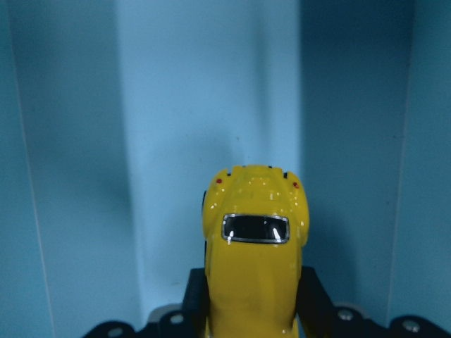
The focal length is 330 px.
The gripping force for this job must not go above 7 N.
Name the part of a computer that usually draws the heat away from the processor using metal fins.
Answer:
The heat sink
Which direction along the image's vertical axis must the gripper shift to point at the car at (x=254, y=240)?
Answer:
up
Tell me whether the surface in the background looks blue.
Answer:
Yes, the background surface looks blue.
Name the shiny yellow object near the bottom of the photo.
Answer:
A toy car
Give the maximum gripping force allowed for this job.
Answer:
7 N
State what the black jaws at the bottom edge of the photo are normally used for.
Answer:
They are used for gripping and holding objects.
